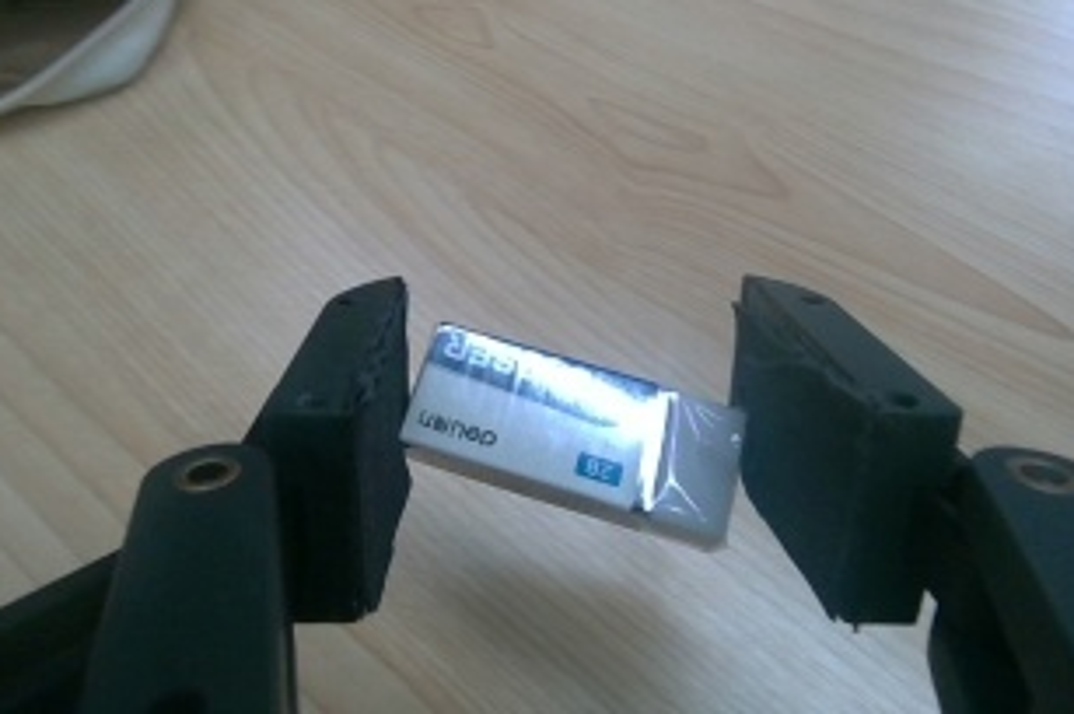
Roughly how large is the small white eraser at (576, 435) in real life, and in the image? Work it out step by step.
Real size ≈ 3.6 cm
Opposite edges: (413, 387), (735, 482)
Size in pixels = √((735 - 413)² + (482 - 387)²) = 336 px
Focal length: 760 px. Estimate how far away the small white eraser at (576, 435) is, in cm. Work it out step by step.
Distance = focal length · real size / size in pixels = 760 · 3.6 / 336 = 8.1 cm
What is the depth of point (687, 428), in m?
0.081
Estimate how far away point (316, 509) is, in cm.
7.2
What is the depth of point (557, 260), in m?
0.192
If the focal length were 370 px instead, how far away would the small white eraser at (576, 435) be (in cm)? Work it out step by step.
Distance = focal length · real size / size in pixels = 370 · 3.6 / 336 = 4.0 cm
